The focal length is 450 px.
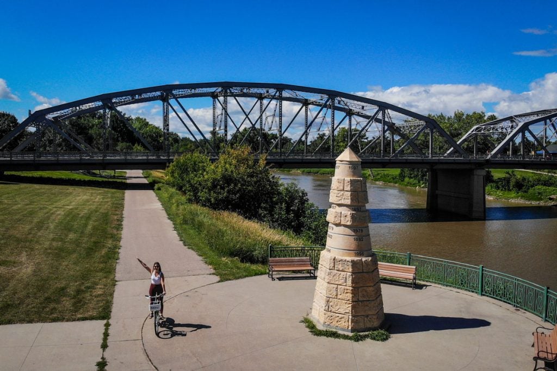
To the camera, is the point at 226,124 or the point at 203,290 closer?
the point at 203,290

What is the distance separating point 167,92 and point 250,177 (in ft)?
93.5

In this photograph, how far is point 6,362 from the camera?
30.6 feet

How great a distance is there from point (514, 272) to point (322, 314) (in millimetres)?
18701

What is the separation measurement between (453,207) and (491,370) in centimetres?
5126

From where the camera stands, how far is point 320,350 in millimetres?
10438

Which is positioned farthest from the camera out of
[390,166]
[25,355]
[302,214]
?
[390,166]

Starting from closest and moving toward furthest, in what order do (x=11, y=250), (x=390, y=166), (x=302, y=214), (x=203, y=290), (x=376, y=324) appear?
(x=376, y=324)
(x=203, y=290)
(x=11, y=250)
(x=302, y=214)
(x=390, y=166)

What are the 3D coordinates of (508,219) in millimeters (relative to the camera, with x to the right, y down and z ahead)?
(25772, 3834, 50562)

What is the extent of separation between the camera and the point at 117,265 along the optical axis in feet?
57.6

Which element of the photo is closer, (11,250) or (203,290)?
(203,290)

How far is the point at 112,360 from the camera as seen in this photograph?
9680mm

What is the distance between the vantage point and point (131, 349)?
33.6ft

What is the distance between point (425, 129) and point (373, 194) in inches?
581

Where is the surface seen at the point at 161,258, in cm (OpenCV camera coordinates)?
(-491, 309, 1903)

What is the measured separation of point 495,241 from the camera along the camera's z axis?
1451 inches

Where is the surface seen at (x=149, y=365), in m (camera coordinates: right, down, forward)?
(-2.72, 3.81, 9.54)

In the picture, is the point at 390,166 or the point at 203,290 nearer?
the point at 203,290

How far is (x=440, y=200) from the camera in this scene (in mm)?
60219

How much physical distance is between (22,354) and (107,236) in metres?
14.0

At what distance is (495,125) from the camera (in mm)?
65688

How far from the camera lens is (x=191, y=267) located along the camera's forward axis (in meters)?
17.6

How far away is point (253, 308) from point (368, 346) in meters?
3.63
